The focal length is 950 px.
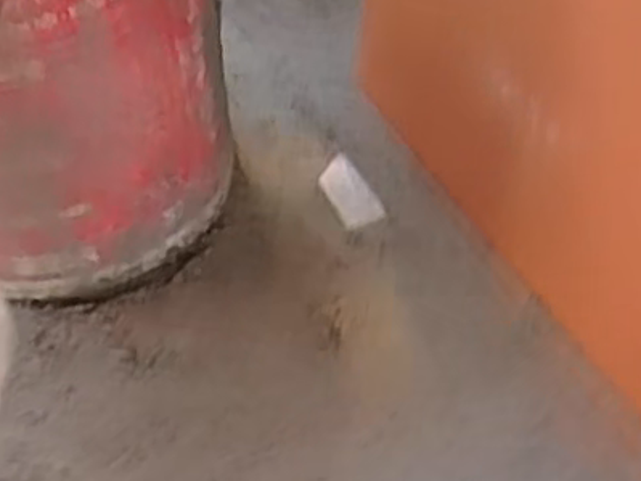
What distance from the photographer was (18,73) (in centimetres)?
58.6

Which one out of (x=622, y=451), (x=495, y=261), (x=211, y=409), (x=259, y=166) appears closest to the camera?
(x=622, y=451)

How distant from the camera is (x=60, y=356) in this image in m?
0.704

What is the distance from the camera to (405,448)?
2.050 feet

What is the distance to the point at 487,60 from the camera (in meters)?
1.004

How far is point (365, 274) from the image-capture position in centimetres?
72.5

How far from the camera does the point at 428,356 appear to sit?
2.214ft

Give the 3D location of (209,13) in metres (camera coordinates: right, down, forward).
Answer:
(-0.077, -0.161, 0.696)

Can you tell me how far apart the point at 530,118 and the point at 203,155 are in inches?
18.76

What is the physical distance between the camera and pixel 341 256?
2.413 ft

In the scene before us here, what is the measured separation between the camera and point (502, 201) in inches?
46.75

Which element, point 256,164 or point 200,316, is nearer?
point 200,316

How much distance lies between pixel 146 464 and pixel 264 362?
0.335ft

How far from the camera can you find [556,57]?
99.0cm

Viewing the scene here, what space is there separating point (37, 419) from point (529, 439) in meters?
0.327

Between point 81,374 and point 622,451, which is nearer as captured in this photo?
point 622,451

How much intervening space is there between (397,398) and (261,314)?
124 millimetres

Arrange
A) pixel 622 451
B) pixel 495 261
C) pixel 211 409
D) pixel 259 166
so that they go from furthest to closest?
pixel 259 166 → pixel 495 261 → pixel 211 409 → pixel 622 451

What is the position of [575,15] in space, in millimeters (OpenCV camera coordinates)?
(255, -226, 930)

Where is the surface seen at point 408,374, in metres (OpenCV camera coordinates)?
(0.062, 0.093, 0.665)

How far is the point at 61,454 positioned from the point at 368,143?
1.140 feet

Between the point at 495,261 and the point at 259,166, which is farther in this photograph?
the point at 259,166
